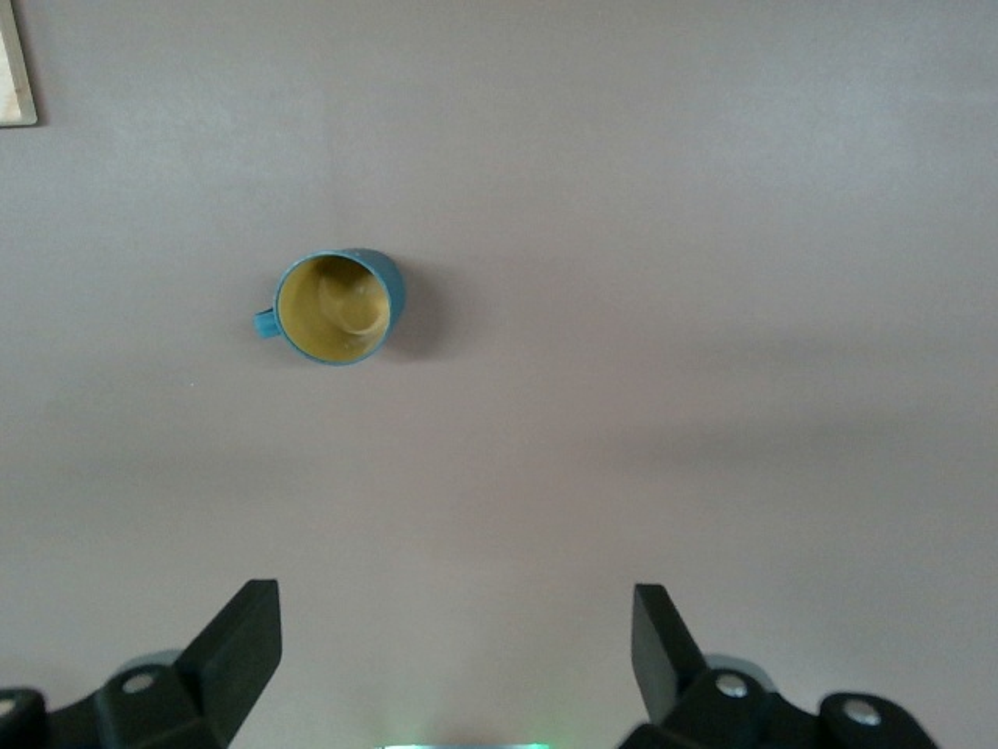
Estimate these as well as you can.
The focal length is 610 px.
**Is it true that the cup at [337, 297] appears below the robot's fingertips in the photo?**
No.

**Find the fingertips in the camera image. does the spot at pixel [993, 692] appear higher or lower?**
Lower.

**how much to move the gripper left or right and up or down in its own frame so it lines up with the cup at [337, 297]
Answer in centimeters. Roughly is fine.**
Left by 13 centimeters, up by 9 centimeters.

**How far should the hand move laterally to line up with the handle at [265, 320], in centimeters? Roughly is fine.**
Left by 17 centimeters.

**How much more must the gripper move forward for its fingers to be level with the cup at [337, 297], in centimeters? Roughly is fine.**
36 centimeters.

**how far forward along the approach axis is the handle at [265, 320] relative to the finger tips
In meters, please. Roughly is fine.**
0.30 meters.

